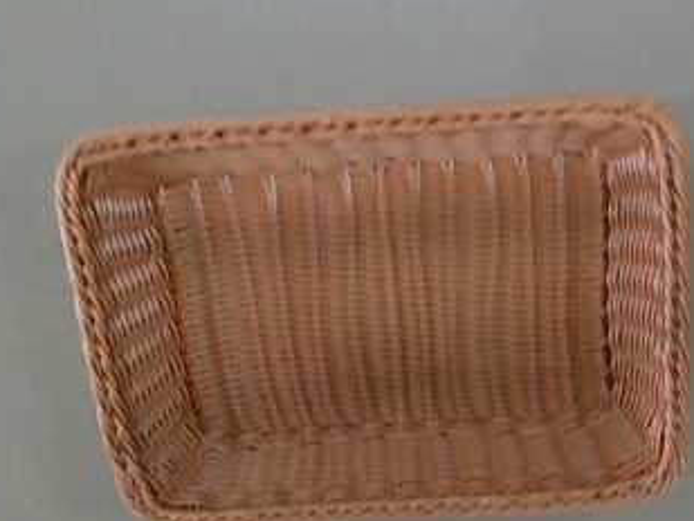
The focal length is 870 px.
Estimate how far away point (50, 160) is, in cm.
52.7
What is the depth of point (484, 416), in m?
0.56
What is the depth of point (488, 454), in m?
0.55
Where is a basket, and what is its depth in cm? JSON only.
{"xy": [376, 311], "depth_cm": 54.5}
